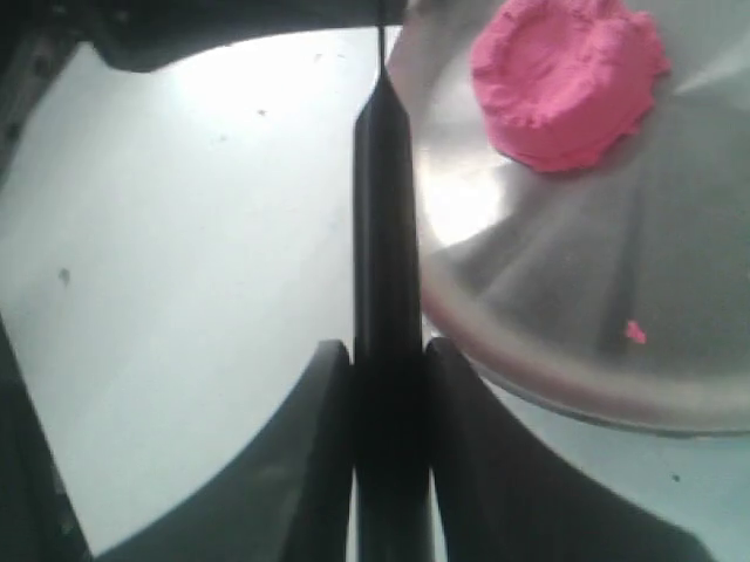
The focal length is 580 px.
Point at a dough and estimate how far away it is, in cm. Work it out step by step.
Position in the image: (566, 70)
Edges: (474, 86), (652, 86)
Size in pixels = 652 - 474 = 178 px
True size ~ 6.8 cm
Depth = focal length * true size / size in pixels = 580 * 6.8 / 178 = 22.2 cm
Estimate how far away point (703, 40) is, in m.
0.227
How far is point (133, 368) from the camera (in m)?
0.356
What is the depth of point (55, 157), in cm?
48.9
